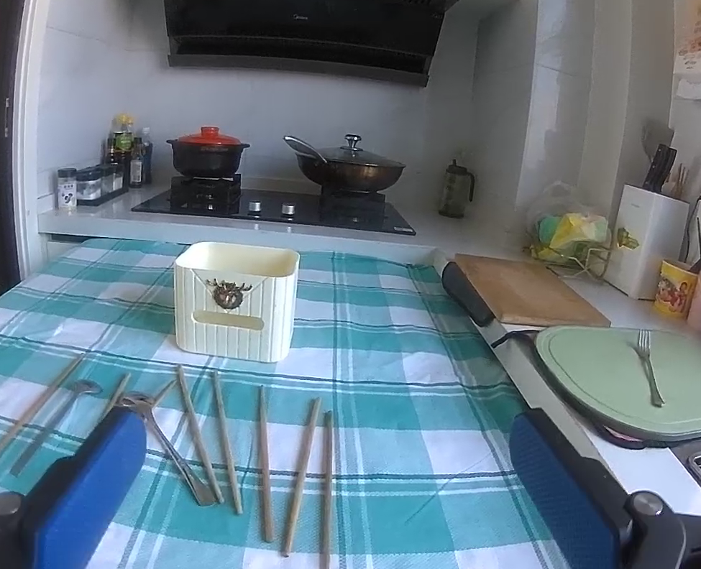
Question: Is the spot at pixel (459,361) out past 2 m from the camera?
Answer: no

